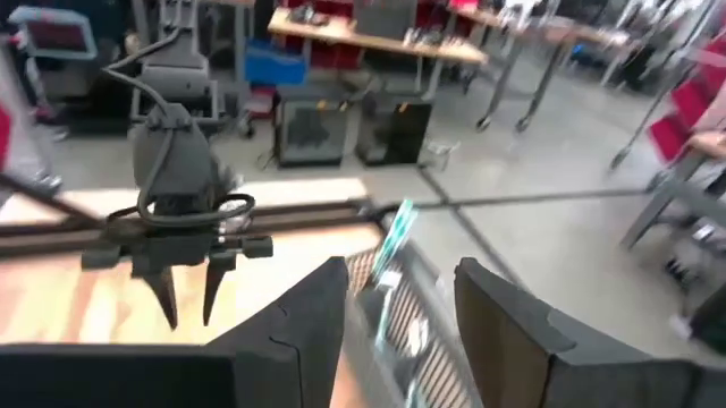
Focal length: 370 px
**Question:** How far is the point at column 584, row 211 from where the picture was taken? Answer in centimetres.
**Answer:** Maybe 282.6 centimetres.

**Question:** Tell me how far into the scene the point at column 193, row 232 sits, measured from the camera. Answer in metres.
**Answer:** Roughly 0.342 metres.

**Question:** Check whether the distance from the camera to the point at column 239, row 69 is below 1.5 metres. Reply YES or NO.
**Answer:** NO

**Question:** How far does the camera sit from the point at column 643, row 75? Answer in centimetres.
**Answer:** Looks like 568.8 centimetres.

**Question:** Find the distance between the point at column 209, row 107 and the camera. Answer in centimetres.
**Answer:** It's roughly 38.7 centimetres from the lens.

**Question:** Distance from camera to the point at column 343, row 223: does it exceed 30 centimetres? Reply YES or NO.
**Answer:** YES

